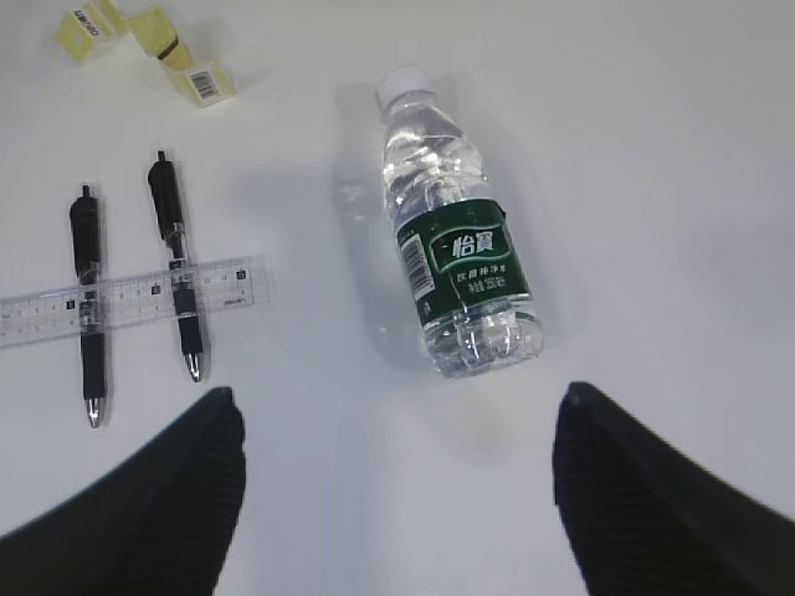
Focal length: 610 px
Input: Say which of the bottle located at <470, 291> and the pen located at <162, 174> is closer to the gripper's fingertips. Tell me briefly.
Output: The bottle is nearest.
